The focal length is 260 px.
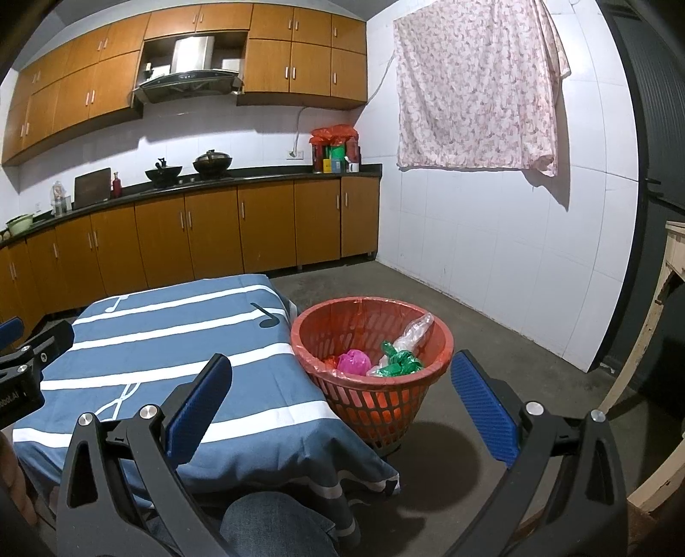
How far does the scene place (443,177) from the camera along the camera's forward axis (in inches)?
59.04

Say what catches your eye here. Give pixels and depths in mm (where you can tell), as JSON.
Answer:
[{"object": "shiny green wrapper", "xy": [400, 362], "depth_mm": 417}, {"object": "basket", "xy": [373, 399], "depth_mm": 338}, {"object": "clear crinkled plastic bag", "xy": [413, 330]}, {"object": "pink crumpled ball", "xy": [354, 361], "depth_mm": 429}, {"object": "pale flowered sheet", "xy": [475, 86], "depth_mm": 1066}, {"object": "grey concrete floor", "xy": [492, 343], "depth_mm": 1152}]

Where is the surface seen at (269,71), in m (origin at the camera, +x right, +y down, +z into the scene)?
(-0.562, -1.601, 1.527)

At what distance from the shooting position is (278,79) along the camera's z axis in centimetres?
158.6

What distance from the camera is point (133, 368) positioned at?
307 mm

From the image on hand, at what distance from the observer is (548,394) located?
2.490 feet

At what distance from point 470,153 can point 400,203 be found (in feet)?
2.400

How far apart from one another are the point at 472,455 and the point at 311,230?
1.758 m

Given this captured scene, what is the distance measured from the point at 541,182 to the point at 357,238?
149.8cm

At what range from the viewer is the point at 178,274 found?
1.588m

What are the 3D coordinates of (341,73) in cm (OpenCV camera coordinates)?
(-0.2, -177.1, 177.6)

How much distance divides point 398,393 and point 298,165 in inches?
91.34

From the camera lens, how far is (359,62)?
1799 millimetres

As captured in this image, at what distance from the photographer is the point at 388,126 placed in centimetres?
184.3

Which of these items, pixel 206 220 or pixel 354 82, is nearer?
pixel 206 220

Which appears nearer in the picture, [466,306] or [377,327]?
[377,327]

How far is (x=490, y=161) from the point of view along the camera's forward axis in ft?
3.808

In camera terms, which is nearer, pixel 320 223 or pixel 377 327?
pixel 377 327
